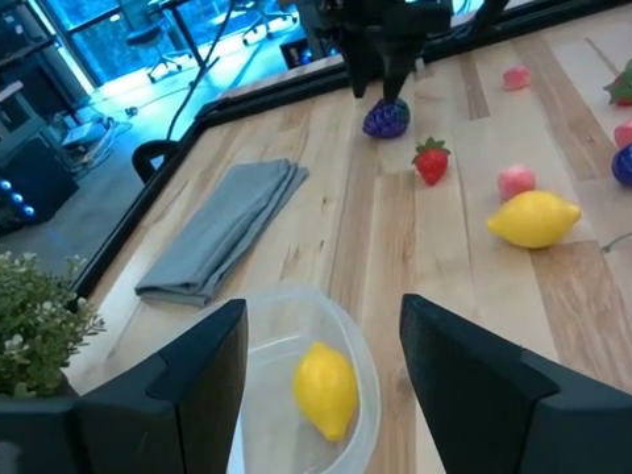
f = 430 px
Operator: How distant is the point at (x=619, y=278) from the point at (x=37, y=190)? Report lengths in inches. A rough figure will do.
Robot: 143
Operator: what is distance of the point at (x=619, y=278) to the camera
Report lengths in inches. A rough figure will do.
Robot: 12
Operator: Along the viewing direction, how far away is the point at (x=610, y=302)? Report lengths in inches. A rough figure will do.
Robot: 12
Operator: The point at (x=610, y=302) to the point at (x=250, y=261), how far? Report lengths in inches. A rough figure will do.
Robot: 12
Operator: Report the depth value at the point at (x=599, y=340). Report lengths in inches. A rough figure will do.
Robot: 11
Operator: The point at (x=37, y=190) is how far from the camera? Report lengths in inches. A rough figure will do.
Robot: 121
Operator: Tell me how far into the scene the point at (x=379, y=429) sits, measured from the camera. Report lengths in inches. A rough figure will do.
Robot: 11
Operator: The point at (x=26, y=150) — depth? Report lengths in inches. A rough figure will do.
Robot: 120
